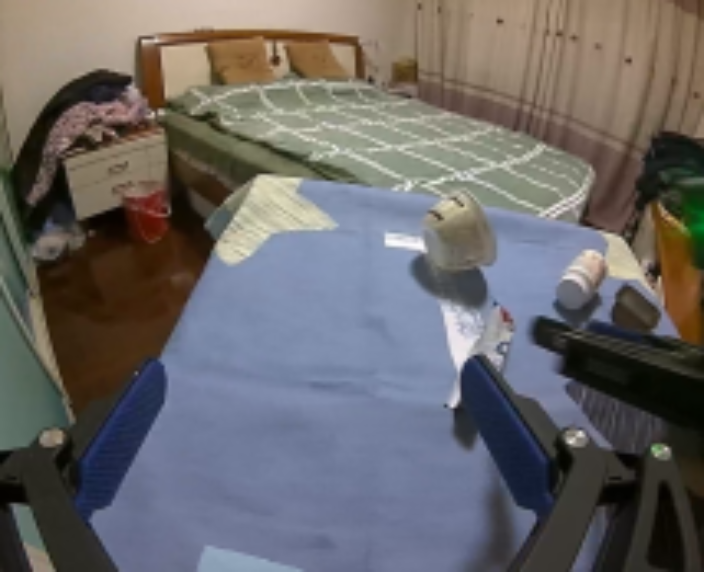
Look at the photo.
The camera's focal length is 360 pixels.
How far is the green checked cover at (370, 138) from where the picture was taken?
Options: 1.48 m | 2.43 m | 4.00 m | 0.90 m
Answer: 1.48 m
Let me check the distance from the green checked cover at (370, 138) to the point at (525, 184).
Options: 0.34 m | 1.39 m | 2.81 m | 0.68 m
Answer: 0.68 m
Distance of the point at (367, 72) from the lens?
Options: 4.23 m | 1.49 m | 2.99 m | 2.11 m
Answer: 2.99 m
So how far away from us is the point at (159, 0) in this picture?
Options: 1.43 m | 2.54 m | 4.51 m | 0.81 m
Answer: 1.43 m
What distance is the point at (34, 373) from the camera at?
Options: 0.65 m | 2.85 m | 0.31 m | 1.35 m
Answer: 0.65 m
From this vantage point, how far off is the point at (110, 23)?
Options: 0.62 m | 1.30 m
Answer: 1.30 m
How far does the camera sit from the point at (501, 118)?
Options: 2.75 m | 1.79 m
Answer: 2.75 m
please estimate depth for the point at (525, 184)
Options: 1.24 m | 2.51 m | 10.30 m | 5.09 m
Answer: 1.24 m
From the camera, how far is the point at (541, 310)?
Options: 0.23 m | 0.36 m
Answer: 0.36 m
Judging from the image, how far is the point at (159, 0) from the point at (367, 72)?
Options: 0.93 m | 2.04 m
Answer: 2.04 m
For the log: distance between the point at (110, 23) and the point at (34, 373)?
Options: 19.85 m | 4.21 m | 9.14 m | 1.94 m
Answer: 1.94 m
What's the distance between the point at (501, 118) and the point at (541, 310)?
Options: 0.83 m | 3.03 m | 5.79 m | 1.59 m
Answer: 3.03 m
